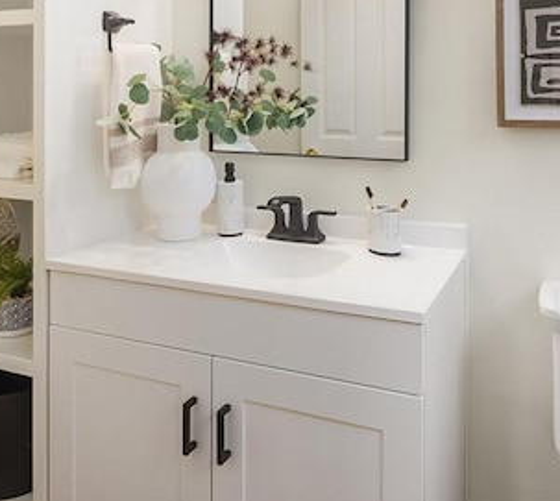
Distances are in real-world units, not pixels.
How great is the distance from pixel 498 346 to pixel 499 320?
7 centimetres

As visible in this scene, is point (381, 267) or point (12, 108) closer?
point (381, 267)

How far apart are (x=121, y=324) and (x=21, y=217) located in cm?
84

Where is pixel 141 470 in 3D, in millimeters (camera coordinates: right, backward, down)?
(-304, -1497, 491)

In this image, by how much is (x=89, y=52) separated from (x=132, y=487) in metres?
1.10

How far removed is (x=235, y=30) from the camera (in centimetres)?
172

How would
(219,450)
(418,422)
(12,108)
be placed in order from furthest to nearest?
(12,108), (219,450), (418,422)

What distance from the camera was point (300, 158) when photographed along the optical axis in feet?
5.64

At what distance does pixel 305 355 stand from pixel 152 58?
942 millimetres

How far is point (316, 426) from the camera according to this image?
1238 mm

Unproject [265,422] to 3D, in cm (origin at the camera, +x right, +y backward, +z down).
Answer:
(-2, -130, 35)

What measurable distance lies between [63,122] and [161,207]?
1.09 feet

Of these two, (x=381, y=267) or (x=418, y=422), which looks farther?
(x=381, y=267)

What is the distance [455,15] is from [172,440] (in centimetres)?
126

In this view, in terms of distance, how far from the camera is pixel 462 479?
5.20 feet

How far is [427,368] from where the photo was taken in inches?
44.6

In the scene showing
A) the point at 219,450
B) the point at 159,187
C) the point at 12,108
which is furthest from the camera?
the point at 12,108

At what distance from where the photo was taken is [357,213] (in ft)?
5.47

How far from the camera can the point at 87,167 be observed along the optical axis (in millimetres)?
1650

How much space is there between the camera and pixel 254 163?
181 centimetres

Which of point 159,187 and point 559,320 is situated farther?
point 159,187

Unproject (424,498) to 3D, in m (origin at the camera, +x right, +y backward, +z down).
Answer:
(0.28, -1.16, 0.46)

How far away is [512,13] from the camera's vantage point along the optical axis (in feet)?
4.36
